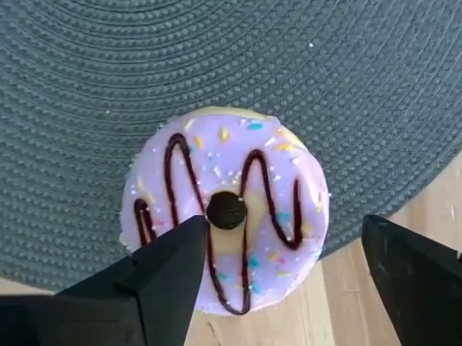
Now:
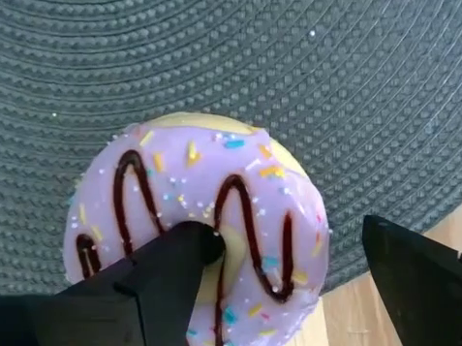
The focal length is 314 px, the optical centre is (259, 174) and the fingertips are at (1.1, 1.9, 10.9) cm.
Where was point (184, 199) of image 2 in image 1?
[218, 169]
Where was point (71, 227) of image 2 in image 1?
[130, 193]
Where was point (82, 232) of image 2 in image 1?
[139, 197]
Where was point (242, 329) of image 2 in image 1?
[263, 272]
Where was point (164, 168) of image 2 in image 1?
[203, 146]
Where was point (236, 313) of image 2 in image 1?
[259, 259]
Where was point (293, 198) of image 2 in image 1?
[301, 166]
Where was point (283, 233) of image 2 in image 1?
[293, 194]
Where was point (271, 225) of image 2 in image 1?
[284, 188]
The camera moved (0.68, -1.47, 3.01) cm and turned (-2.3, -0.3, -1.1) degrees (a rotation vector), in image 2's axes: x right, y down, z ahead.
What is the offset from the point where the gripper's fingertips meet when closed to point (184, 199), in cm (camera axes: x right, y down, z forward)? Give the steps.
Match in image 1: (218, 169)
Lens distortion: small
Without the rotation = (218, 169) rotated by (2.3, 0.3, 1.1) degrees = (220, 156)
Disparity in y = 156 - 199 = -43 px
Pixels from centre = 156 - 174 = -18 px
Depth = (focal length · move down - pixels from centre · move ahead) / disparity = (314 · (-1.47) - (-18) · 3.01) / (-43) = (-461.58 - (-54.18)) / (-43) = -407.4 / (-43) = 9.5 cm
Right of the camera = (x - centre x) · depth / focal length = (184 - 259) · 9.5 / 314 = -2.3 cm
Down from the camera = (y - centre y) · depth / focal length = (199 - 174) · 9.5 / 314 = 0.8 cm
Offset = (right, down, depth) - fingertips = (-2.3, 0.8, 9.5) - (1.1, 1.9, 10.9) = (-3.4, -1.1, -1.4) cm
Between the fingers? maybe
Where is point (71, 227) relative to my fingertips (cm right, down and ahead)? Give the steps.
Match in image 1: (130, 193)
Lens distortion: small
Without the rotation = (130, 193) rotated by (2.3, 0.3, 1.1) degrees = (132, 178)
Disparity in x = 132 - 71 = 61 px
Pixels from centre = 132 - 259 = -127 px
Depth = (focal length · move right - pixels from centre · move ahead) / disparity = (314 · 0.68 - (-127) · 3.01) / 61 = (213.52 - (-382.27)) / 61 = 595.79 / 61 = 9.8 cm
Right of the camera = (x - centre x) · depth / focal length = (71 - 259) · 9.8 / 314 = -5.9 cm
Down from the camera = (y - centre y) · depth / focal length = (227 - 174) · 9.8 / 314 = 1.7 cm
Offset = (right, down, depth) - fingertips = (-5.9, 1.7, 9.8) - (1.1, 1.9, 10.9) = (-7.0, -0.2, -1.1) cm
Between the fingers? no
